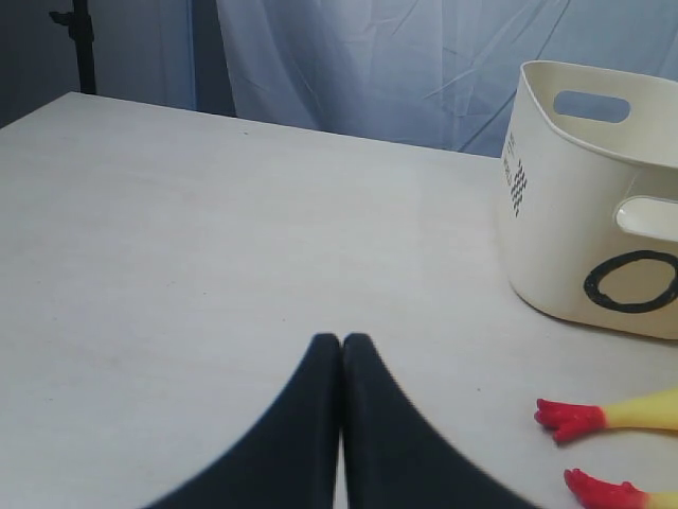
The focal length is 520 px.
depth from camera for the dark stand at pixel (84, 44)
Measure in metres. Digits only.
0.783
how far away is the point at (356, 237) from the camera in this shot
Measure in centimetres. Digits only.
49.7
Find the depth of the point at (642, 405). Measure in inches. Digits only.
13.3
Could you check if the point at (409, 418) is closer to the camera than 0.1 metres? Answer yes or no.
Yes
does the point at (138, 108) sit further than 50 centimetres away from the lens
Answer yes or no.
Yes
